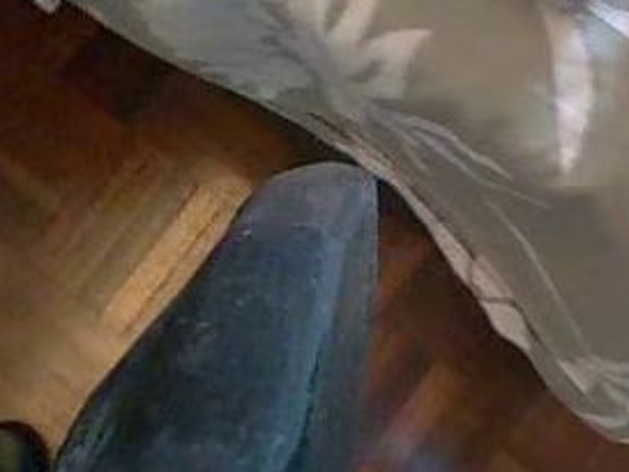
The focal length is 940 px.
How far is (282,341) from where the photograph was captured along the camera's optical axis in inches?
2.58

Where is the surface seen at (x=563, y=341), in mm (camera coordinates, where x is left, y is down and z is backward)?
(-114, 49, -417)

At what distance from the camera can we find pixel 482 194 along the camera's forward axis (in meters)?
0.36

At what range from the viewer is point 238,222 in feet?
0.27

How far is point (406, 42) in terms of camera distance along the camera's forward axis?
317 millimetres

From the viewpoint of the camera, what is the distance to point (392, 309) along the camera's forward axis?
0.72m

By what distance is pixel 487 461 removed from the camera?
710mm

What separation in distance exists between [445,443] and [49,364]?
0.30m

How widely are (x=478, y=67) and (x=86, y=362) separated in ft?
1.67

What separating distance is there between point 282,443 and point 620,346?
34.6 centimetres

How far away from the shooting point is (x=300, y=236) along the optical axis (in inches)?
3.05

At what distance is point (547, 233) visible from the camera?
35.0cm

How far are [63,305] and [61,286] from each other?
14mm

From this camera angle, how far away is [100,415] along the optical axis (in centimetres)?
6.4

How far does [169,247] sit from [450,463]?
273mm

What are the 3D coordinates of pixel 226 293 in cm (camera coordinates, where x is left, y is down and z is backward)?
(0.6, 0.4, -7.0)

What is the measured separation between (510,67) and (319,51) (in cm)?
7.7

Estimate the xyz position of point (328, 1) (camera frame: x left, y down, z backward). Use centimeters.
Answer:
(-0.4, -8.4, -32.3)
